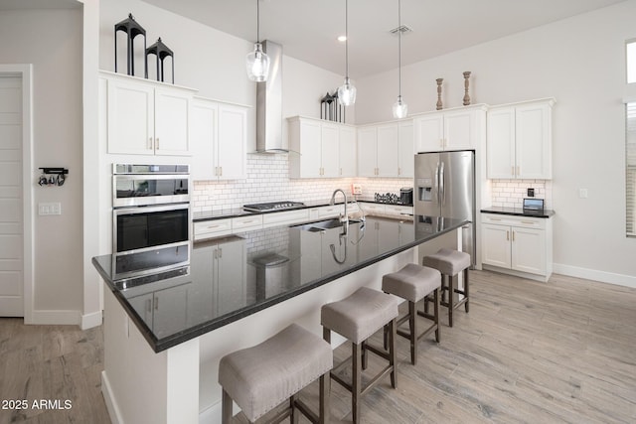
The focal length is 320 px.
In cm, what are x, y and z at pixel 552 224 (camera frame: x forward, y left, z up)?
(465, -339, -19)

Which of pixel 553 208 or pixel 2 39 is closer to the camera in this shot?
pixel 2 39

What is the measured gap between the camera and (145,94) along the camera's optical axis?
11.4 feet

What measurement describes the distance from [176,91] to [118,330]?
2877 millimetres

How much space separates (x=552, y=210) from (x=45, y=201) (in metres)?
6.31

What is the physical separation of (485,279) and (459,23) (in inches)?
142

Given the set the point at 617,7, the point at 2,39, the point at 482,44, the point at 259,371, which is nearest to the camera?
the point at 259,371

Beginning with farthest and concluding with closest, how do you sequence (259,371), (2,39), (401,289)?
(2,39)
(401,289)
(259,371)

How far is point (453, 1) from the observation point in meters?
3.93

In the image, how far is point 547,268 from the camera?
4.35 m

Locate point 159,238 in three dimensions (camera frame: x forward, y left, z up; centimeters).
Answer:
(351, 174, -29)

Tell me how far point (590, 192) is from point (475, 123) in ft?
5.83

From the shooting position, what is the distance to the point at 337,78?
658 cm

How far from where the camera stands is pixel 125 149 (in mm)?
3350

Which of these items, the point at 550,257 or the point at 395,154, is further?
the point at 395,154

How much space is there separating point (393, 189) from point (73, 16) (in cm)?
545

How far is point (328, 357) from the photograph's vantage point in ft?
4.96

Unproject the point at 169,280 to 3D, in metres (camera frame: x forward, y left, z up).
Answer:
(1.51, 0.70, -0.32)

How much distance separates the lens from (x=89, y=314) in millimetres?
3145

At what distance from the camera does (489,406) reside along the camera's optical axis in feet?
6.69

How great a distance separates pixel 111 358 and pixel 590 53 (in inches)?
246

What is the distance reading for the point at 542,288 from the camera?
13.6ft
